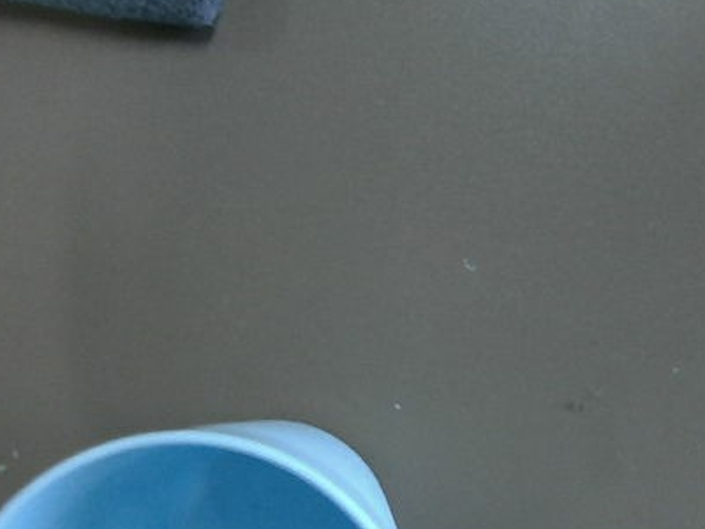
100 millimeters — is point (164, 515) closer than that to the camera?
no
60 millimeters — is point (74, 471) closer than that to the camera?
no
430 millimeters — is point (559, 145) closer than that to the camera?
yes
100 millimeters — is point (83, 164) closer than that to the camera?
no
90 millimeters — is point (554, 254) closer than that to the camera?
no
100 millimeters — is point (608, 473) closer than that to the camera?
no
